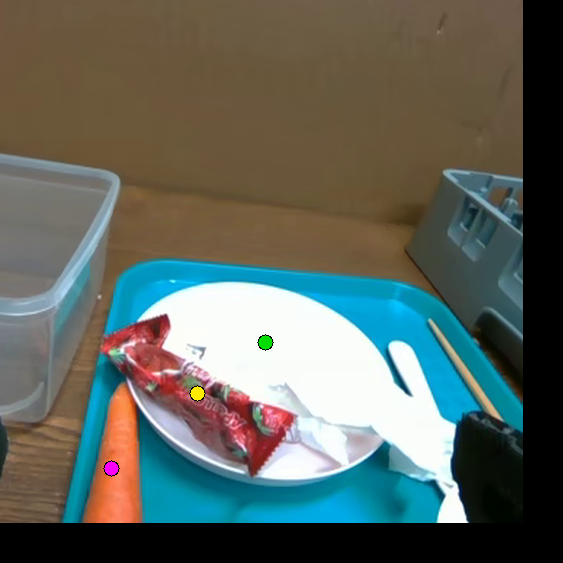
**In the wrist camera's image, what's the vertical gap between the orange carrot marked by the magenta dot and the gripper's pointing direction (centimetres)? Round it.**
Down by 13 centimeters.

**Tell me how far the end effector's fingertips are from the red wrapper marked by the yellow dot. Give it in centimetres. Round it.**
~17 centimeters.

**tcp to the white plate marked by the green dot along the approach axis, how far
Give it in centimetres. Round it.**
~23 centimeters.

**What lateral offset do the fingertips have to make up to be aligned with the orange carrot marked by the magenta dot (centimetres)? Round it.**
Left by 6 centimeters.

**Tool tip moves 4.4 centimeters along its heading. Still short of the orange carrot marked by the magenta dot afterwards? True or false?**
True.

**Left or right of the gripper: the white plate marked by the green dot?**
Right.

